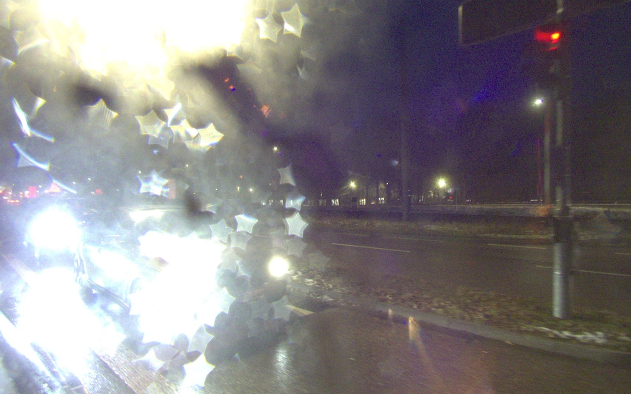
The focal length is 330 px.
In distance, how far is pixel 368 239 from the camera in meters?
12.9

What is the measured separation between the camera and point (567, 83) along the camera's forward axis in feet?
11.5

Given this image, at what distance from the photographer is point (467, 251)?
9417 millimetres

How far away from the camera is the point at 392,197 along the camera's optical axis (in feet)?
171

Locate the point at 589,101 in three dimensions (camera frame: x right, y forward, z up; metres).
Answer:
(2.90, 3.41, 0.95)

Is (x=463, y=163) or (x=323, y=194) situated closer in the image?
(x=463, y=163)

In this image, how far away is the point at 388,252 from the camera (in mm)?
9372

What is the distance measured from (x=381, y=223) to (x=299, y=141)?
166 feet

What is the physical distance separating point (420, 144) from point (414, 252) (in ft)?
148

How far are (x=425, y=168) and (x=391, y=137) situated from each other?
6.84 metres

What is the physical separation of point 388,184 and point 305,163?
18.4 m

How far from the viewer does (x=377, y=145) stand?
184ft

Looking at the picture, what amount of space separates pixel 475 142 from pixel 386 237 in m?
43.1

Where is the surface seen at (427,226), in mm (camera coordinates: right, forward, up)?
(5286, 14806, -1354)

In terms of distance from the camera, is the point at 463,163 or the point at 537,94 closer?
the point at 537,94

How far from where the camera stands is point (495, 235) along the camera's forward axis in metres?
11.9

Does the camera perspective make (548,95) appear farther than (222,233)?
No

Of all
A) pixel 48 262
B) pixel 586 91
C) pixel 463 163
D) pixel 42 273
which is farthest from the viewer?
pixel 463 163

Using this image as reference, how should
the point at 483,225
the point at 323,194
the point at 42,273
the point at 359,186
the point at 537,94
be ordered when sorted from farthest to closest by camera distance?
1. the point at 323,194
2. the point at 359,186
3. the point at 483,225
4. the point at 42,273
5. the point at 537,94

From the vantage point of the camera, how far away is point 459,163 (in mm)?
47077

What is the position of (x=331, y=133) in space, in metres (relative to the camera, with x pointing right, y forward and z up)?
(4.15, 65.77, 12.12)

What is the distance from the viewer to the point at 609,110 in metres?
35.7

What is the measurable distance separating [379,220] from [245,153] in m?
56.1
